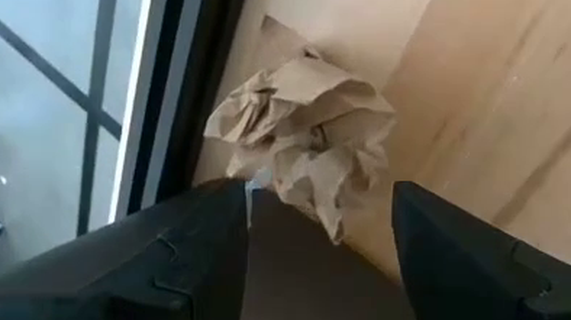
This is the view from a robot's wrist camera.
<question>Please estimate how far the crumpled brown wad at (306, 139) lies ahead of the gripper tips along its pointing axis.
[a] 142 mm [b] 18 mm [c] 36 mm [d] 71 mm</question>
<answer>b</answer>
